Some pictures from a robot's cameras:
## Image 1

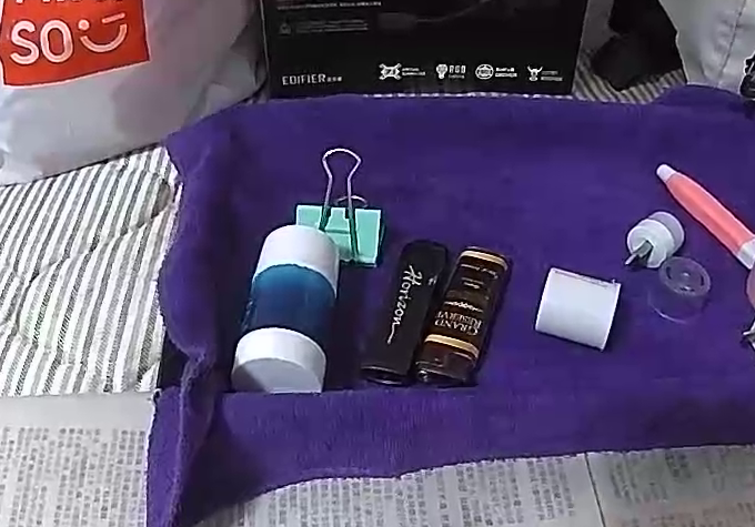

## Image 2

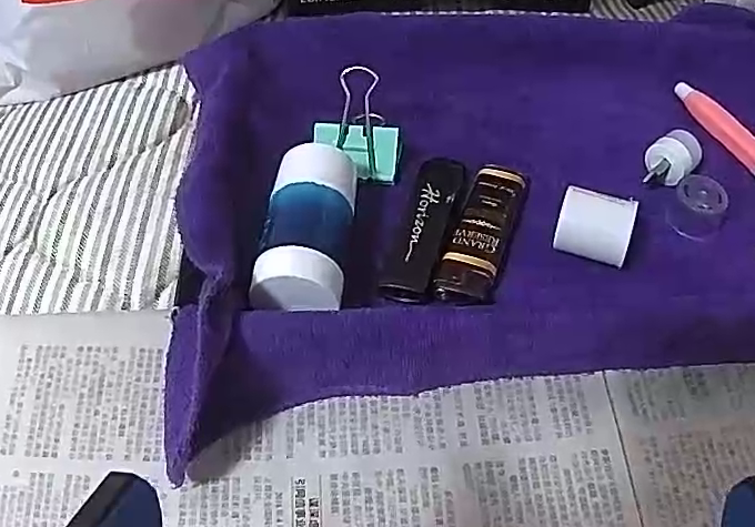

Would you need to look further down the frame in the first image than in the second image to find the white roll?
Yes
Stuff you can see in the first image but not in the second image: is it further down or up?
Up
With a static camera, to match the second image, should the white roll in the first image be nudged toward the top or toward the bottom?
Toward the top
